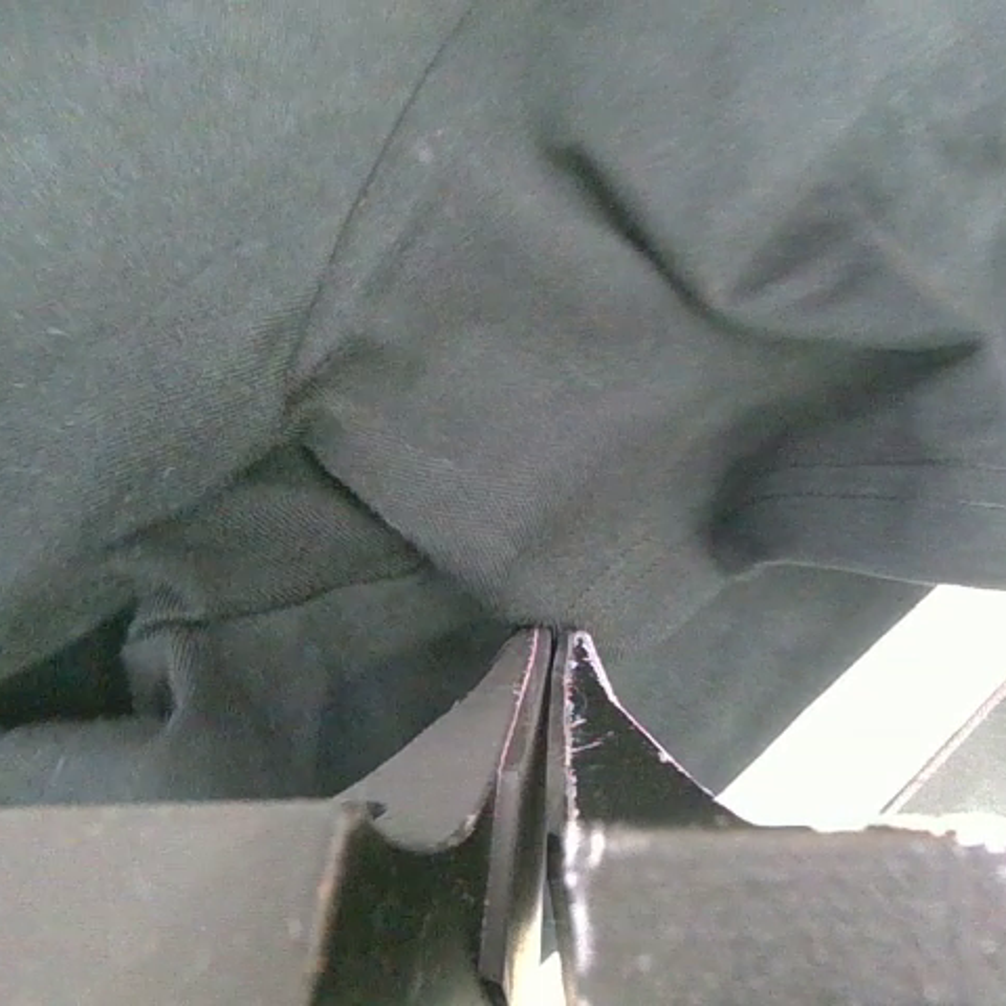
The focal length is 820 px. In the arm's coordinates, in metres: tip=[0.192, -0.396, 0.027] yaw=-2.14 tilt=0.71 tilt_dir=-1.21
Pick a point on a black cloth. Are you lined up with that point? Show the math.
Black cloth: pixel (367, 336)
Where the gripper would land if lowered straight down: (540, 632)
Gap right in the picture ≈ -0.029 m
Gap up in the picture ≈ 0.056 m
Picture right, in the arm's axes = (cos(yaw), sin(yaw)) = (cos(-2.14), sin(-2.14)) = (-0.539, -0.842)
Picture up, in the arm's axes = (-sin(yaw), cos(yaw)) = (0.842, -0.539)
Move = gap right × picture right + gap up × picture up = -0.029 × (-0.539, -0.842) + 0.056 × (0.842, -0.539) = (0.063, -0.006) m
Target = tip + move = (0.192, -0.396) + (0.063, -0.006) = (0.255, -0.402) m
Length of the move = √(0.063² + (-0.006)²) = 0.063 m
Lined up (within 0.02 m)? 0.063 ≥ 0.02, so no
